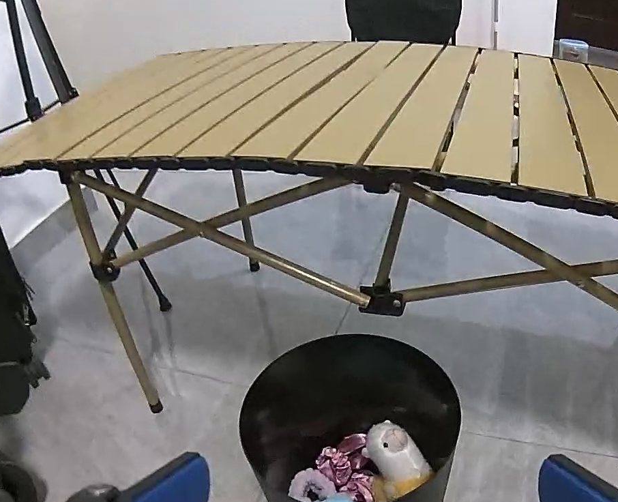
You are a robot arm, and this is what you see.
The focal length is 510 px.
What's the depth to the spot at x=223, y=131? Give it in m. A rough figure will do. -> 0.50 metres
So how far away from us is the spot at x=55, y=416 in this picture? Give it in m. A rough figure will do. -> 0.86 metres
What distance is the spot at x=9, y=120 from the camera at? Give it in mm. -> 1155 millimetres
